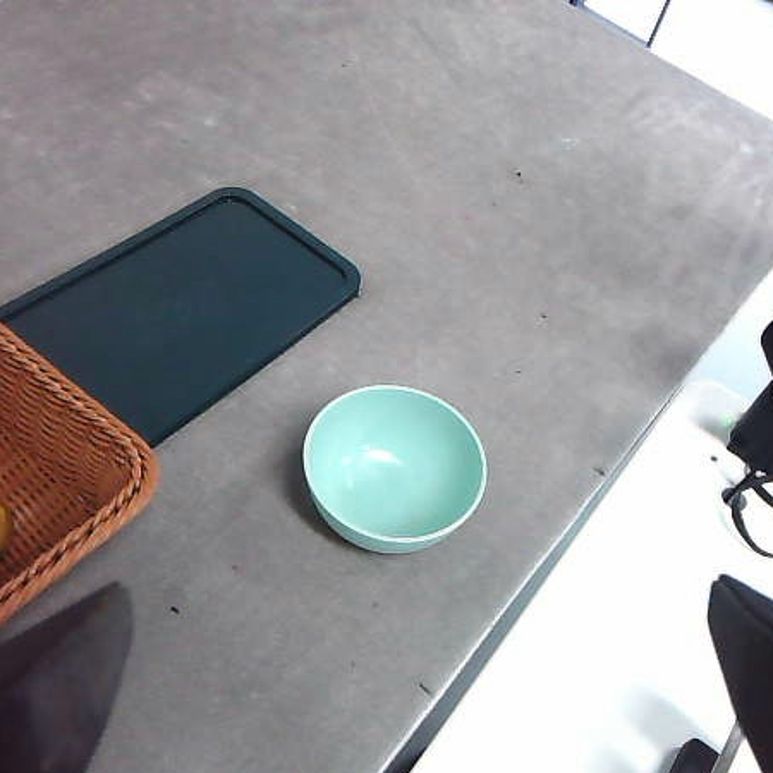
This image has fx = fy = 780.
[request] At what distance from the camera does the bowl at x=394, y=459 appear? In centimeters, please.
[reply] It's roughly 56.1 centimeters from the lens.
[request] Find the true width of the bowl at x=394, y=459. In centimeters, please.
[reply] I'd estimate 12.2 centimeters.
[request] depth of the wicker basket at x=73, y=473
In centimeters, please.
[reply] I'd say 49.2 centimeters.
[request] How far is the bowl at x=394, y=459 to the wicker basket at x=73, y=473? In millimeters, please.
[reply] 211 millimeters or so.
